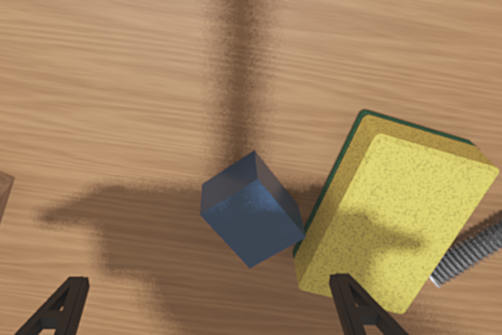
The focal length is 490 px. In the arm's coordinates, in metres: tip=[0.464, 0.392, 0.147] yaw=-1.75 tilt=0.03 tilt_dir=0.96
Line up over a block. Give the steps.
Block: at (251, 210)
Going straight down, the gripper lands at: (214, 159)
Error right in the image ≈ 0.017 m
Error up in the image ≈ -0.011 m
Image right, in the arm's axes = (cos(yaw), sin(yaw)) = (cos(-1.75), sin(-1.75)) = (-0.178, -0.984)
Image up, in the arm's axes = (-sin(yaw), cos(yaw)) = (0.984, -0.178)
Move = error right × image right + error up × image up = 0.017 × (-0.178, -0.984) + (-0.011) × (0.984, -0.178) = (-0.014, -0.015) m
Target = tip + move = (0.464, 0.392) + (-0.014, -0.015) = (0.450, 0.377) m
Length of the move = √((-0.014)² + (-0.015)²) = 0.021 m
Lined up to begin with (within 0.02 m)? 0.021 ≥ 0.02, so no
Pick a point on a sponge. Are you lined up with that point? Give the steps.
Sponge: at (390, 208)
Going straight down, the gripper lands at: (214, 159)
Error right in the image ≈ 0.080 m
Error up in the image ≈ -0.009 m
Image right, in the arm's axes = (cos(yaw), sin(yaw)) = (cos(-1.75), sin(-1.75)) = (-0.178, -0.984)
Image up, in the arm's axes = (-sin(yaw), cos(yaw)) = (0.984, -0.178)
Move = error right × image right + error up × image up = 0.080 × (-0.178, -0.984) + (-0.009) × (0.984, -0.178) = (-0.023, -0.077) m
Target = tip + move = (0.464, 0.392) + (-0.023, -0.077) = (0.441, 0.315) m
Length of the move = √((-0.023)² + (-0.077)²) = 0.080 m
Lined up (within 0.02 m)? 0.080 ≥ 0.02, so no
